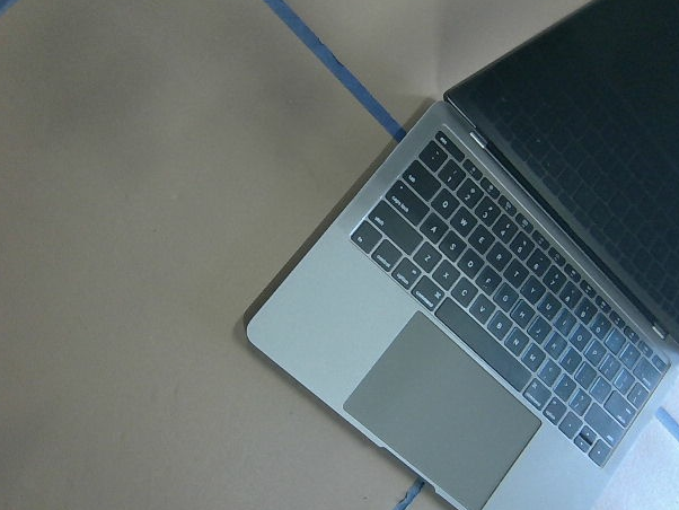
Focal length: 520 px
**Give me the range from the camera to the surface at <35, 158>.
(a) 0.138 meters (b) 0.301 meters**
(b)

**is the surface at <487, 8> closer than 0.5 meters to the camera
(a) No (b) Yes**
(b)

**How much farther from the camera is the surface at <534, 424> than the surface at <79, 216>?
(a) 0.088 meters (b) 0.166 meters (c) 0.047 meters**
(a)

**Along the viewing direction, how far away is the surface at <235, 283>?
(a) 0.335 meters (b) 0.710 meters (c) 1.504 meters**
(a)

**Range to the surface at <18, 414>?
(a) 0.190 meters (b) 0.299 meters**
(b)

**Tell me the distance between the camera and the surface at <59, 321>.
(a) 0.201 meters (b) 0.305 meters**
(b)

